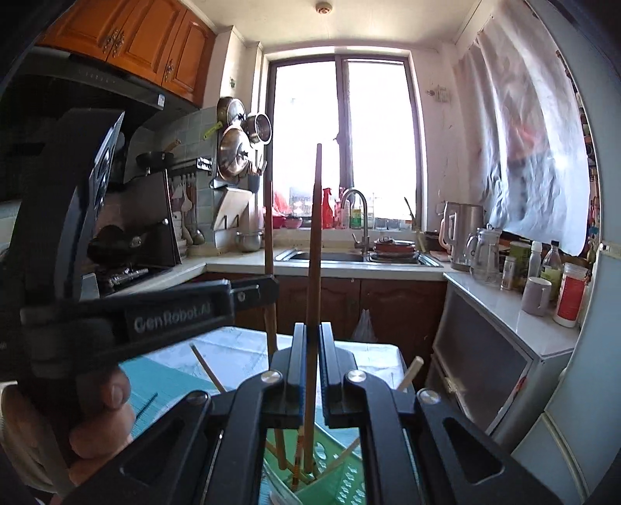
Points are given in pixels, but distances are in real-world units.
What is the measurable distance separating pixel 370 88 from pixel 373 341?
1.89 m

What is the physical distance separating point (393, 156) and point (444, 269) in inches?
45.01

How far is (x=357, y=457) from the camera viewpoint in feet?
0.49

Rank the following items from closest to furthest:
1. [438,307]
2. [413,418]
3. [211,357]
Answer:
[413,418]
[211,357]
[438,307]

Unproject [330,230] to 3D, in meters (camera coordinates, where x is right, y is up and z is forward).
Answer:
(0.121, 0.236, 1.521)

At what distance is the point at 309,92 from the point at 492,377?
210.0 cm

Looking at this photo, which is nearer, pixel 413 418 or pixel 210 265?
pixel 413 418

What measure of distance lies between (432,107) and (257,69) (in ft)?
4.52

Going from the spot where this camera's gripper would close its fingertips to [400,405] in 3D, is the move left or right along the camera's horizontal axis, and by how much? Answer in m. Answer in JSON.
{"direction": "right", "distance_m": 0.030}

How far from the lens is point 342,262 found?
43.55 inches

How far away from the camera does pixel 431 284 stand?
0.92 metres

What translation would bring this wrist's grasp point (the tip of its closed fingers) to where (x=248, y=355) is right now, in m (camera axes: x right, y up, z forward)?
(-0.151, -0.173, 0.397)

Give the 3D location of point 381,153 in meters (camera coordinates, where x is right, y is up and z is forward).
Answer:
(0.548, 0.900, 1.664)

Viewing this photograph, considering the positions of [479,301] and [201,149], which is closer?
[479,301]

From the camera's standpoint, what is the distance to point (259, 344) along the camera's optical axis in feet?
1.91

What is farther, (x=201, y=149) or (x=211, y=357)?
(x=201, y=149)

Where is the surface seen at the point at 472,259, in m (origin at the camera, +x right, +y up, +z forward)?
(0.661, 0.033, 0.817)

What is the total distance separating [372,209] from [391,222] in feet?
0.58

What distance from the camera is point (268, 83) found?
1.50 metres

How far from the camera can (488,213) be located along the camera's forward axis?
39.41 inches

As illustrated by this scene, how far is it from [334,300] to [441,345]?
0.51m

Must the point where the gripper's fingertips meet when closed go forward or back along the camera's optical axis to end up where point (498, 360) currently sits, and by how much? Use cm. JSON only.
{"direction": "forward", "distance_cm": 31.2}

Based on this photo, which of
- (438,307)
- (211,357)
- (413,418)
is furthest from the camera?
(438,307)

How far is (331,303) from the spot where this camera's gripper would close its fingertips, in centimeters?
89.1

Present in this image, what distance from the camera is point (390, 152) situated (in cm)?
165.5

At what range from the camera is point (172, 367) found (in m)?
0.44

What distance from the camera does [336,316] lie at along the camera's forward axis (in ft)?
3.33
